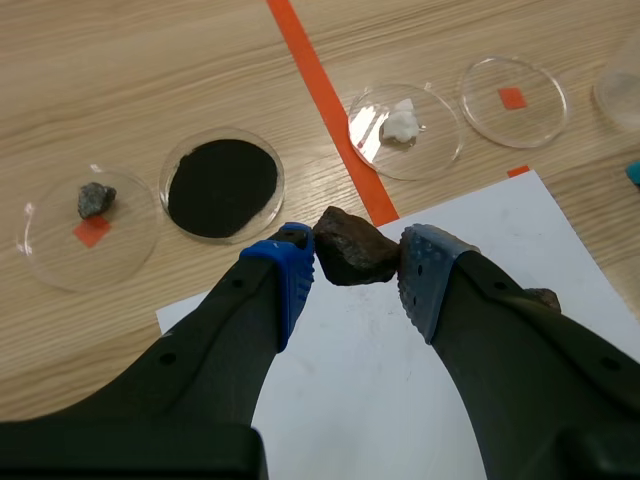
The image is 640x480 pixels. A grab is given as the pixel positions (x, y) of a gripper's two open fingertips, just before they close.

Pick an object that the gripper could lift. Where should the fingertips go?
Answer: [[73, 232], [130, 183]]

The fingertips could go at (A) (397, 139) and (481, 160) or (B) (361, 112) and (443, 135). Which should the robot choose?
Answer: B

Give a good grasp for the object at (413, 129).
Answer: [[373, 116], [431, 132]]

